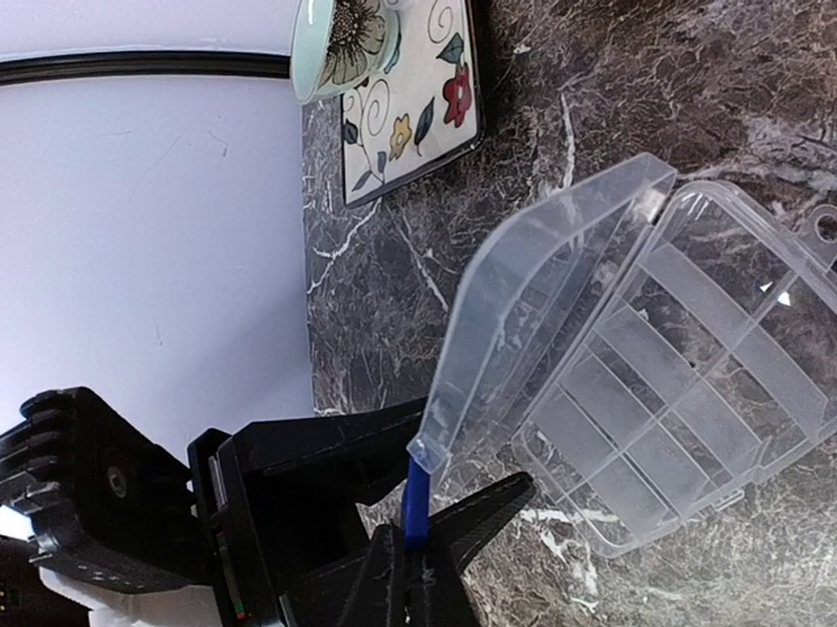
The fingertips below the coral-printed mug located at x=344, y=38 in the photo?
yes

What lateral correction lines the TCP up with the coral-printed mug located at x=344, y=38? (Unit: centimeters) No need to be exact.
left 4 cm

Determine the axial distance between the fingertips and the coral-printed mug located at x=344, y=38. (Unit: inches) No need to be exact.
roughly 9 in

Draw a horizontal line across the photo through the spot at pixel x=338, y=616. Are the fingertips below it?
no

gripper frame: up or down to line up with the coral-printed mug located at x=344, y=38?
up

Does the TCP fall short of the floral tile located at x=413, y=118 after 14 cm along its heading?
yes

